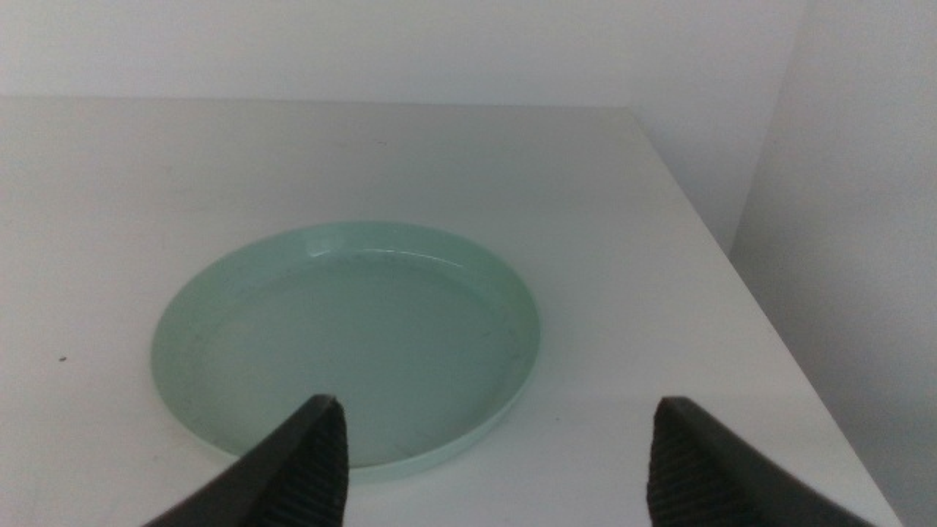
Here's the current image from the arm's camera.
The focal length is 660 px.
The side offset from the fingertips to the pale mint green bowl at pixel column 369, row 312 works out to 60 millimeters left.
The pale mint green bowl appears at a camera distance of 361 millimeters.
